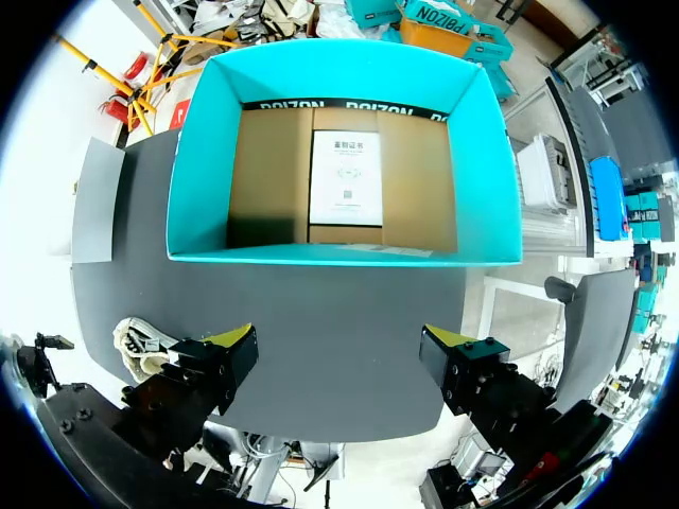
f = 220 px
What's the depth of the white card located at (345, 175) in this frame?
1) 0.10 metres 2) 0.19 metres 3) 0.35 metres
3
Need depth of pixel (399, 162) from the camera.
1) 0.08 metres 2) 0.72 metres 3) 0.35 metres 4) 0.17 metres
3
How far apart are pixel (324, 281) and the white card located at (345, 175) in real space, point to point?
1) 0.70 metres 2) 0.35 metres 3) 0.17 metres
3
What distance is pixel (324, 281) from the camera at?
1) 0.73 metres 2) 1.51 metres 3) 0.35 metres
3
